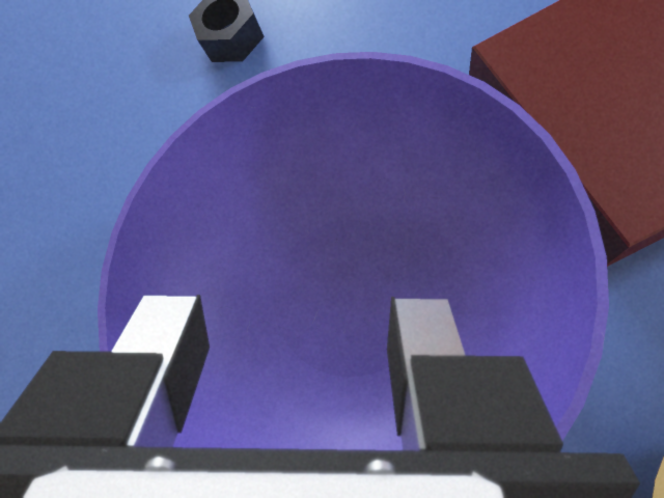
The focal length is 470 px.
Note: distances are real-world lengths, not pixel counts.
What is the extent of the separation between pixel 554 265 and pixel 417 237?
57mm

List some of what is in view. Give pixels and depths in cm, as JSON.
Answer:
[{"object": "bowl", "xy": [350, 231], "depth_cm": 20.5}, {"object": "nut", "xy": [229, 38], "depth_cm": 23.6}]

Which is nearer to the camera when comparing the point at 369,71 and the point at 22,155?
the point at 369,71

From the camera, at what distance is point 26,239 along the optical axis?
24.5cm

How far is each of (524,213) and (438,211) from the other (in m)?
0.037

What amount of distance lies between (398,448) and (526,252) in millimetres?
83

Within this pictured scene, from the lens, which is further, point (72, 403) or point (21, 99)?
point (21, 99)

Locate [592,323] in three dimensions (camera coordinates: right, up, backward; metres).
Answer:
(0.074, -0.021, -0.133)

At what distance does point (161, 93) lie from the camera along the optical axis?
0.842 ft

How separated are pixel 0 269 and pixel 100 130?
3.50 inches

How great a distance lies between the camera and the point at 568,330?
0.144m

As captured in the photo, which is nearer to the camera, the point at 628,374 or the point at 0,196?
the point at 628,374

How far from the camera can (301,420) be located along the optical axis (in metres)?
0.179

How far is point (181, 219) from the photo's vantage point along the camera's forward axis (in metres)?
0.195

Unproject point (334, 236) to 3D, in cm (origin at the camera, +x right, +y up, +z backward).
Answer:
(0.1, 0.6, -20.6)

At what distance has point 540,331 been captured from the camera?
15.6cm

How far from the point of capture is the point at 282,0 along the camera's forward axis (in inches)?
10.23

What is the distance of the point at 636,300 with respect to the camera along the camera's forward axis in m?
0.178
